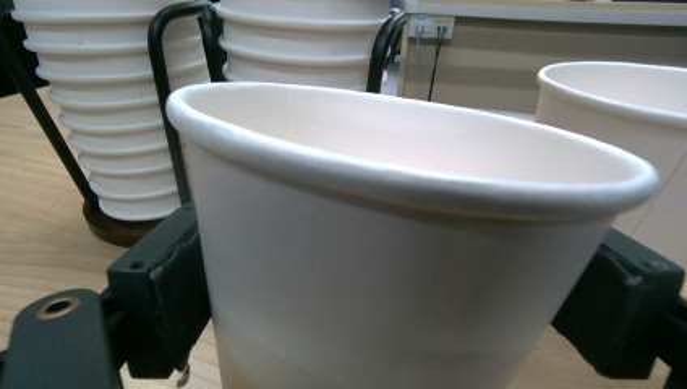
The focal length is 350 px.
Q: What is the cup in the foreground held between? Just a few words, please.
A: two dark gripper fingers
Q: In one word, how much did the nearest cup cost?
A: Unknown
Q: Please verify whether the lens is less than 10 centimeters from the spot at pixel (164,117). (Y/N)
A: N.
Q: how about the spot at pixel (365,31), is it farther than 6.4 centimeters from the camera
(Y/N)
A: Y.
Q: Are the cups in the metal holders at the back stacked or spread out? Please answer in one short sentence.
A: They are stacked together in tall piles.
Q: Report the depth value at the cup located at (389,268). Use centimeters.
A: 3.8
